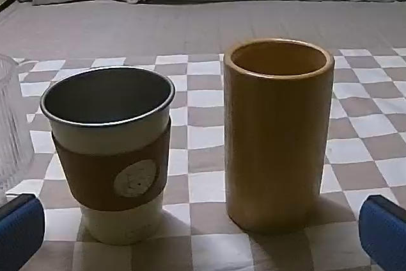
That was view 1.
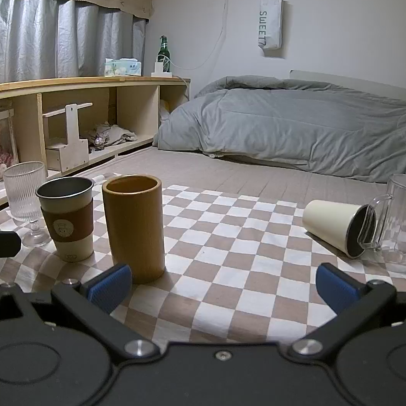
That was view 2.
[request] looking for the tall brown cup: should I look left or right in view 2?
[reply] left
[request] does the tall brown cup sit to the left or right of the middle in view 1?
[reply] right
